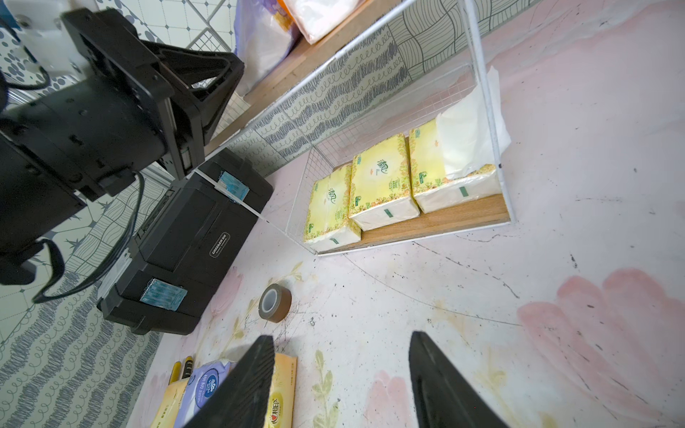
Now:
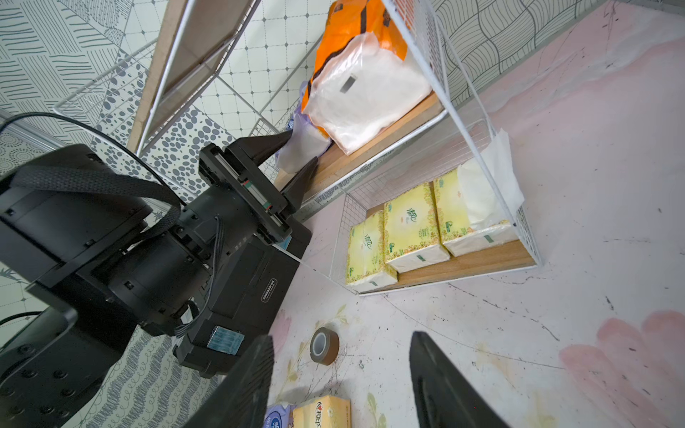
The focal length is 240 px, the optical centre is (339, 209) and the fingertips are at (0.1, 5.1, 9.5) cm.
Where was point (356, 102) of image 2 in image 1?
out of view
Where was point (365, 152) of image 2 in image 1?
[335, 36]
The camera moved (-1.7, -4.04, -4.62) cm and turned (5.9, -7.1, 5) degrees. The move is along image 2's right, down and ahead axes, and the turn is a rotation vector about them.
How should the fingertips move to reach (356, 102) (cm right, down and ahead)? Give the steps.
Same point in image 1: out of view, so can't triangulate
Depth by eye ≈ 17.8 cm
Right of the camera ≈ 1.3 cm
Down from the camera ≈ -7.4 cm
From the fingertips = (right, down, depth) - fingertips = (1.3, -7.4, 17.8) - (0.1, 5.1, 9.5) = (1.2, -12.5, 8.3) cm
If I closed now, would that point be between the fingertips? no
